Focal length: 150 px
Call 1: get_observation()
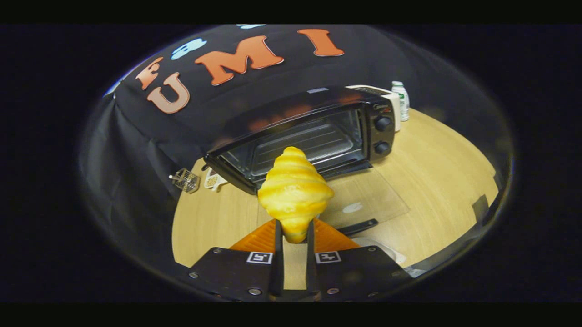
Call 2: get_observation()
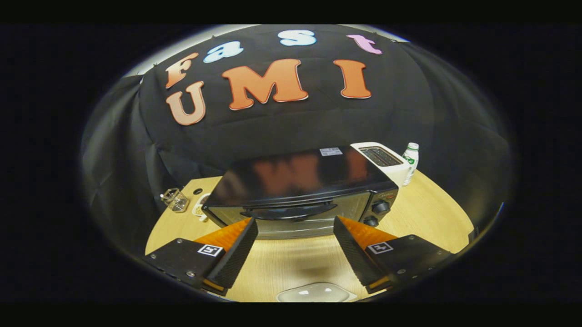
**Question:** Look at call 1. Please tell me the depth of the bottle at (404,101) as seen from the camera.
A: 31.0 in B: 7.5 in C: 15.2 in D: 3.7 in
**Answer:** C

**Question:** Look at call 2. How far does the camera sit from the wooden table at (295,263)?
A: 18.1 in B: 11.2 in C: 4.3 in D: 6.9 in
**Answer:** B

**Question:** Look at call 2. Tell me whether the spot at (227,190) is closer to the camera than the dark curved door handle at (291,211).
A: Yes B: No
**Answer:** B

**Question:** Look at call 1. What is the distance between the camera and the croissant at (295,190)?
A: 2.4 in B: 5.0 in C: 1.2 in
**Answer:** B

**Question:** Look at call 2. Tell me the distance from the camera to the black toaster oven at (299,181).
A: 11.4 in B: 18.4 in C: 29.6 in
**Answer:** A

